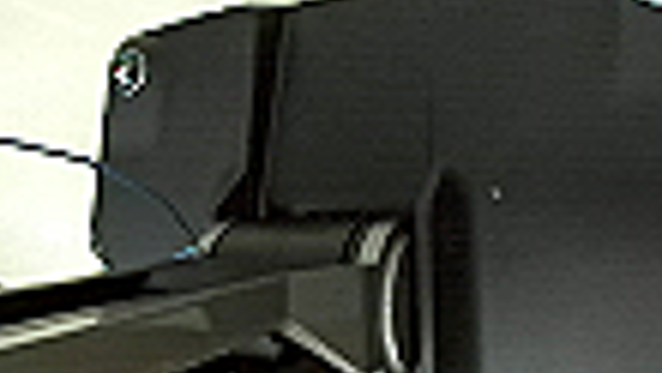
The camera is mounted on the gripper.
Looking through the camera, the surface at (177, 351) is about 0.235 m away.
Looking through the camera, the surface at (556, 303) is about 0.398 m away.
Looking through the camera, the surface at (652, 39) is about 0.391 m away.
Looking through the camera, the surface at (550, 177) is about 0.410 m away.
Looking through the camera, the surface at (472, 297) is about 0.417 m away.
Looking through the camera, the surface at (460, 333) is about 0.416 m away.
